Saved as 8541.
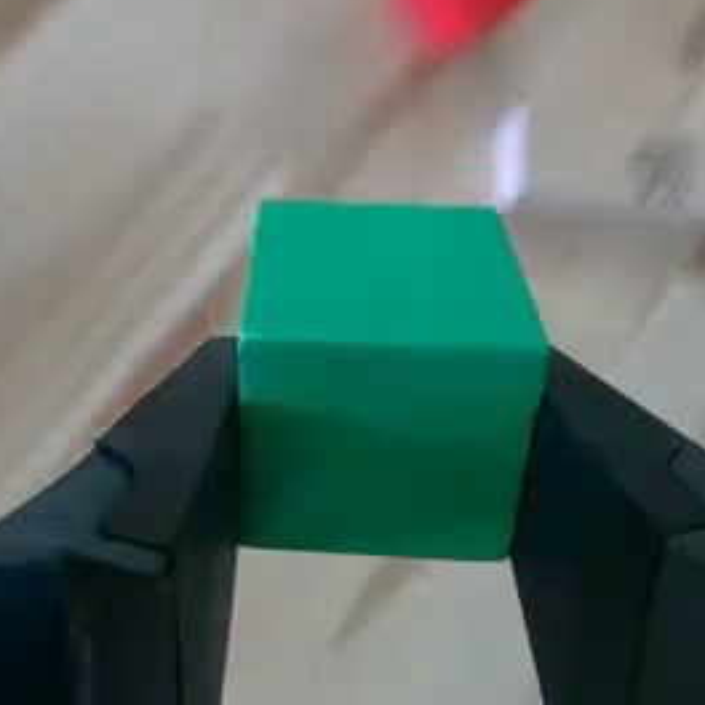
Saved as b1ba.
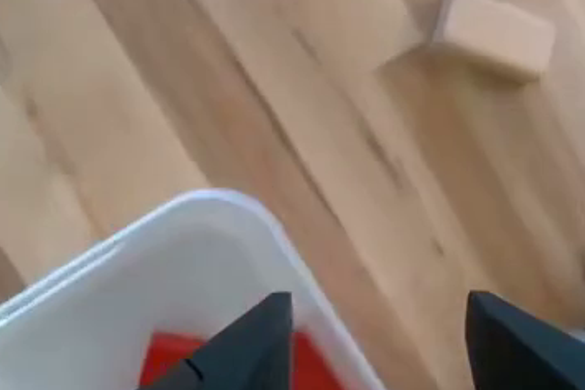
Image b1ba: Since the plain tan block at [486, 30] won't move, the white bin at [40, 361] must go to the right in the image to meet it.
